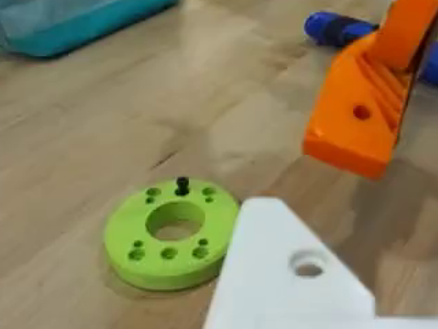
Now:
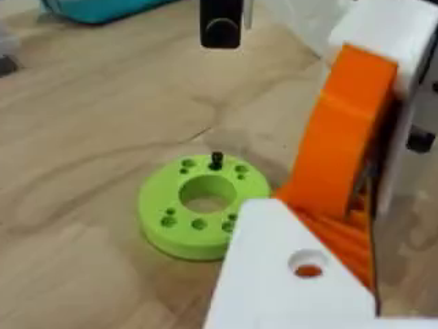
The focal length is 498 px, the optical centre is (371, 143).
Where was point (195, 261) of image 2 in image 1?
[168, 291]
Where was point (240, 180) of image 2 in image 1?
[208, 203]
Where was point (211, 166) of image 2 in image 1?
[177, 192]
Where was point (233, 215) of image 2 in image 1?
[203, 240]
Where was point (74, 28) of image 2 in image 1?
[27, 63]
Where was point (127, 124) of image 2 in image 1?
[89, 157]
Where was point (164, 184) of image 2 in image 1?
[131, 216]
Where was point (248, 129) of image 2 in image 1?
[215, 149]
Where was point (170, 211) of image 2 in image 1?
[137, 244]
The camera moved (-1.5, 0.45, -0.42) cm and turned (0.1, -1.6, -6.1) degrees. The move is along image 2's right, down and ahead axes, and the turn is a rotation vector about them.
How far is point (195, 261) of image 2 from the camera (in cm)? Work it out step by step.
Same point in image 1: (168, 291)
Lens distortion: small
Without the rotation = (168, 291) rotated by (-0.1, 1.6, 6.1) degrees = (170, 269)
Shift in x = 170 - 195 = -25 px
Pixels from centre = 170 - 371 = -201 px
Depth = (focal length · move right - pixels from centre · move ahead) / shift = (498 · (-1.5) - (-201) · (-0.42)) / (-25) = (-747 - 84.42) / (-25) = -831.42 / (-25) = 33.3 cm
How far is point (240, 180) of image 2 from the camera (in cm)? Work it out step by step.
Same point in image 1: (208, 203)
Lens distortion: small
Without the rotation = (208, 203) rotated by (-0.1, 1.6, 6.1) degrees = (218, 187)
Shift in x = 218 - 240 = -22 px
Pixels from centre = 218 - 371 = -153 px
Depth = (focal length · move right - pixels from centre · move ahead) / shift = (498 · (-1.5) - (-153) · (-0.42)) / (-22) = (-747 - 64.26) / (-22) = -811.26 / (-22) = 36.9 cm
